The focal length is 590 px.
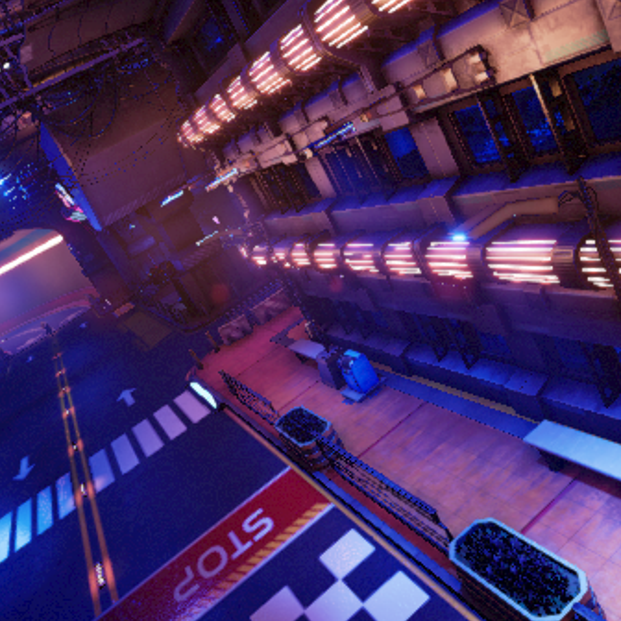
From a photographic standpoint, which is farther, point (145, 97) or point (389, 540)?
point (145, 97)

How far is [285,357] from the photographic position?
23301 millimetres

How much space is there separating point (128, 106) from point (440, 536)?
2679 cm

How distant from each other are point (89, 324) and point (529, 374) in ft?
162

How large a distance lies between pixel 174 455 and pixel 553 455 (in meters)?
13.3

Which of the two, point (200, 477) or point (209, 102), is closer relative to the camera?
point (209, 102)

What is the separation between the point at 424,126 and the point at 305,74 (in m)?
2.59

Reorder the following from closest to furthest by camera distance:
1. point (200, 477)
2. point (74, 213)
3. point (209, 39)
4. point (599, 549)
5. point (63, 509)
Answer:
point (599, 549)
point (209, 39)
point (200, 477)
point (63, 509)
point (74, 213)

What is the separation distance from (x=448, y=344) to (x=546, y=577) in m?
7.61

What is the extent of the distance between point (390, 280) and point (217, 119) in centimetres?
649

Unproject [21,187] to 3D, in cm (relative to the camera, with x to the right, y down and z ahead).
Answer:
(-1910, -814, 3787)

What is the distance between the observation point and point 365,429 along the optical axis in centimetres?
1602

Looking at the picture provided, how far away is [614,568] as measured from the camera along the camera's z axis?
9.32m

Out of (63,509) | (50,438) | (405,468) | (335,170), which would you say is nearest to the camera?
(405,468)

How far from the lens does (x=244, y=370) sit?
24.2m

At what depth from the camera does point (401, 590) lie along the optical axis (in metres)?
11.1

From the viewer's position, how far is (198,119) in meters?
17.3

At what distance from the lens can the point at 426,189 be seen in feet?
39.2

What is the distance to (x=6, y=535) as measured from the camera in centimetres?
2171

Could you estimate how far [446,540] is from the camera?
10610 millimetres

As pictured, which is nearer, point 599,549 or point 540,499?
point 599,549

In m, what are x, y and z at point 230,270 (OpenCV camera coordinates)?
(-5.02, -2.51, 36.22)

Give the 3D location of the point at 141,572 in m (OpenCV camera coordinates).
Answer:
(-4.44, 6.79, 15.52)
